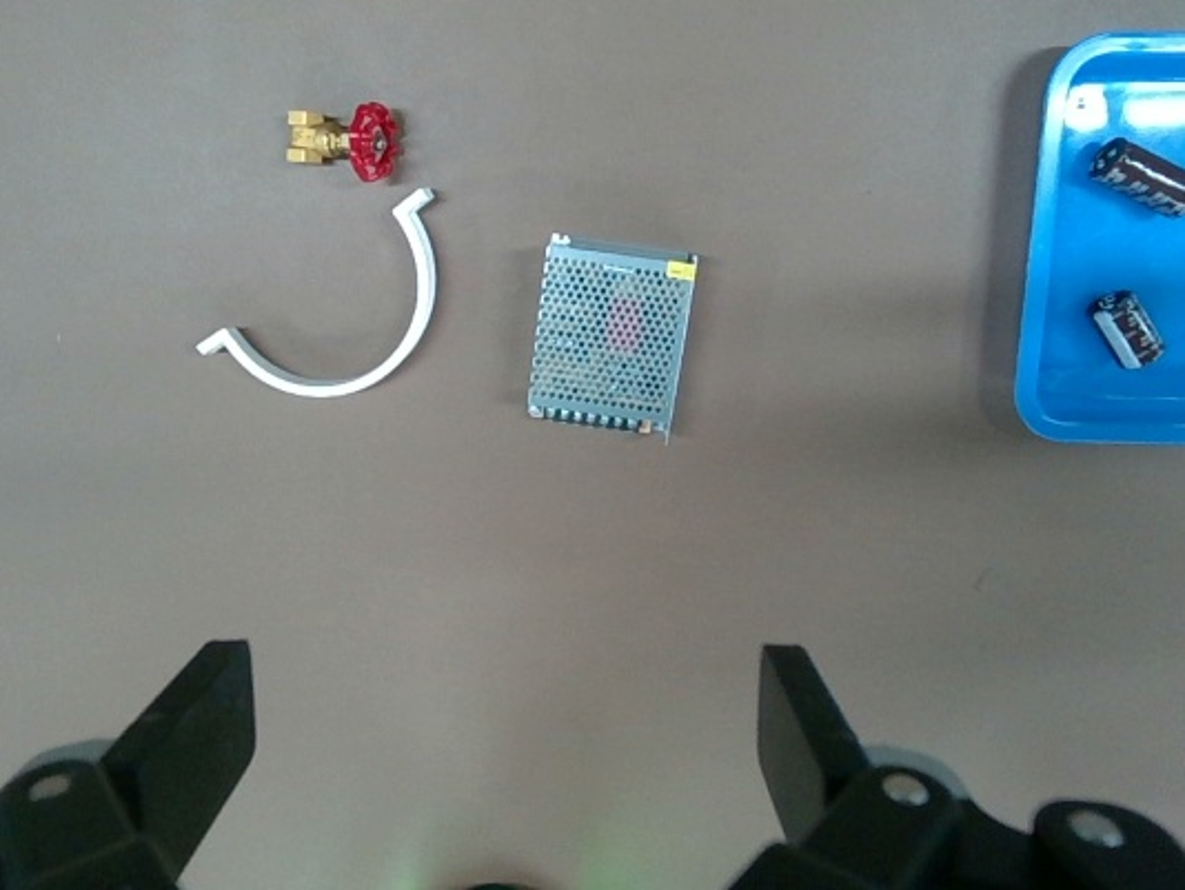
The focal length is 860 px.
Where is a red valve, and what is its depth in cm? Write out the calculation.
Pixel: (371, 125)
Opposite edges: (375, 103), (375, 180)
Size in the image = 180 - 103 = 77 px
Actual size ≈ 4.9 cm
Depth = focal length * actual size / size in the image = 860 * 4.9 / 77 = 54.7 cm
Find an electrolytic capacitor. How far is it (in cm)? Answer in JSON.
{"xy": [1121, 167], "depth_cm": 54.8}
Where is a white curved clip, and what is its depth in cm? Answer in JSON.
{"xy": [229, 340], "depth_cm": 60.3}
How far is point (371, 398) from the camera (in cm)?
62.9
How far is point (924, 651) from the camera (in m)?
0.643
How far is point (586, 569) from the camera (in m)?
0.645
